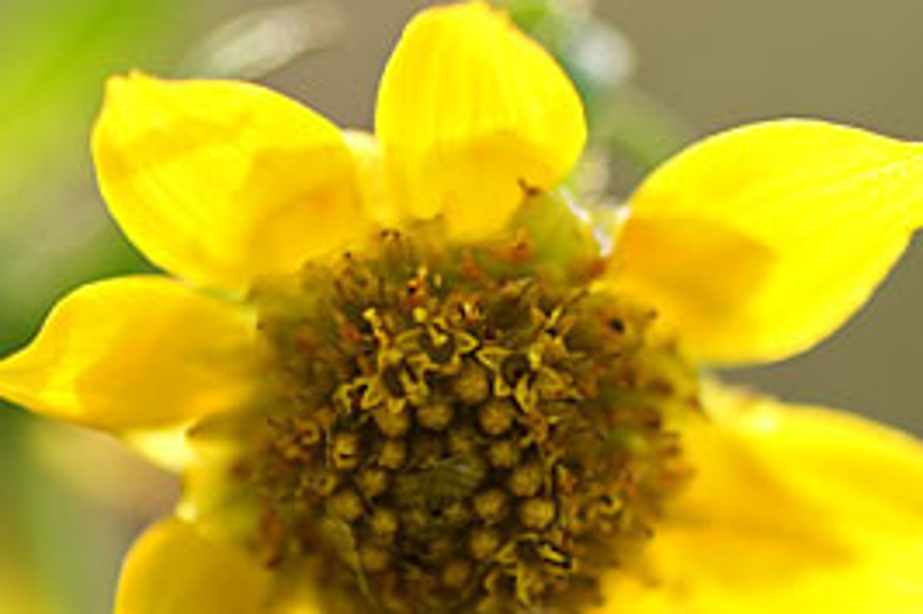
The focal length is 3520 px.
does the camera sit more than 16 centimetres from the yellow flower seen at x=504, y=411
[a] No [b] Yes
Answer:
[a]
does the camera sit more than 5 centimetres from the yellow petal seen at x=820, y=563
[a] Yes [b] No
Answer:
[a]
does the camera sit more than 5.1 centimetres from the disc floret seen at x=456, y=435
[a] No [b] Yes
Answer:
[b]
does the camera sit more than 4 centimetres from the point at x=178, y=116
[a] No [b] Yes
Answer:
[b]
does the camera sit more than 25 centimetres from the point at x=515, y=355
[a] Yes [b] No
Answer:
[b]
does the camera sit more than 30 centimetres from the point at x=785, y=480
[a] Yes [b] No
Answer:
[b]
